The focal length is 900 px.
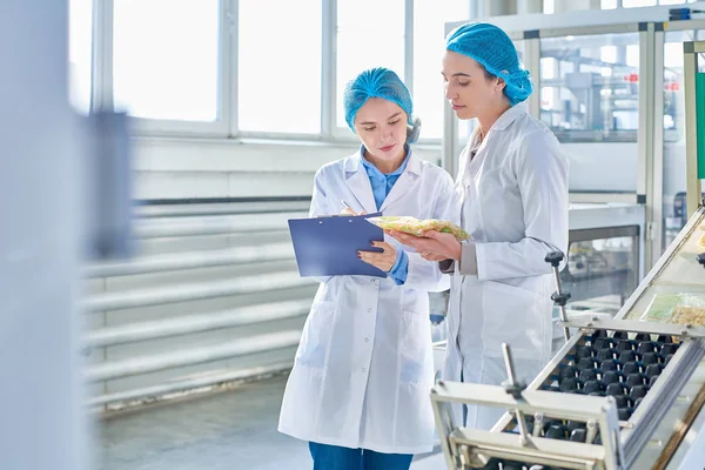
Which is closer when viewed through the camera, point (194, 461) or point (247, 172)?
point (194, 461)

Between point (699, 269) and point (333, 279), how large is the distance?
0.96m

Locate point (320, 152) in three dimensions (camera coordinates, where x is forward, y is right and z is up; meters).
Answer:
(5.39, -0.19, 0.50)

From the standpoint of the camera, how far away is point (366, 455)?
2297 mm

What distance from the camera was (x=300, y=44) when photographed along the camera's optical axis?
5496mm

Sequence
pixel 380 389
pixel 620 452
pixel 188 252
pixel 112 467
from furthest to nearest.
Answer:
pixel 188 252
pixel 112 467
pixel 380 389
pixel 620 452

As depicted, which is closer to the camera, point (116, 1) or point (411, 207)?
point (411, 207)

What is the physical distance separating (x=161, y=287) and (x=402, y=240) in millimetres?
2654

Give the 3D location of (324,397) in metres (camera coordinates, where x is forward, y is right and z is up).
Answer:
(2.23, -0.07, -0.40)

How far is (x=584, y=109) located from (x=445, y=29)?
2.82 feet

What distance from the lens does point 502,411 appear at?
6.53 feet

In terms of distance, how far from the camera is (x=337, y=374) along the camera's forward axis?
2242 millimetres

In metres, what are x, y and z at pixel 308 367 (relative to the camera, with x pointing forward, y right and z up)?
(2.26, -0.11, -0.33)

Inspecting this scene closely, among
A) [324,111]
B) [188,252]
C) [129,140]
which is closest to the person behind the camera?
[129,140]

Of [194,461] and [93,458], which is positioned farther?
[194,461]

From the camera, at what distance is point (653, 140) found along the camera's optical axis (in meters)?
4.50

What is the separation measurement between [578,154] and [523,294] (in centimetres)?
298

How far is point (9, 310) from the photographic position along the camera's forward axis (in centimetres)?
53

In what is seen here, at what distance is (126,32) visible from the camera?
4.36 meters

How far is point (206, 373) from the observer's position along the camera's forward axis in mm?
4832

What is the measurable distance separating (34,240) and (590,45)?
4469mm

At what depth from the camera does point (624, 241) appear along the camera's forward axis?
179 inches

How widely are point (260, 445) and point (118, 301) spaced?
37.8 inches
